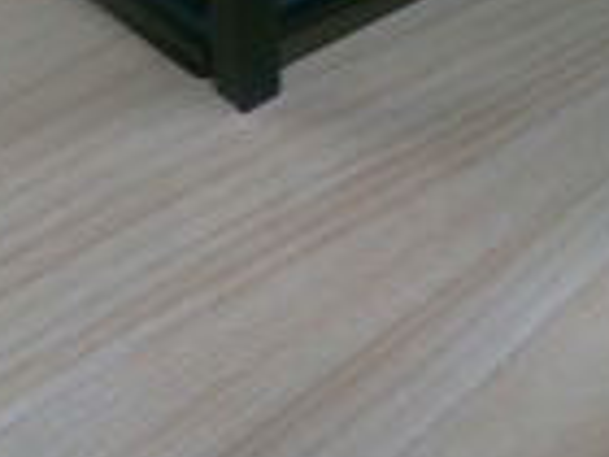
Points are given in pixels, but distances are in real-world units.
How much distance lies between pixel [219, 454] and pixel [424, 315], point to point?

Approximately 59 mm.

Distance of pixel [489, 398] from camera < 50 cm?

Yes.

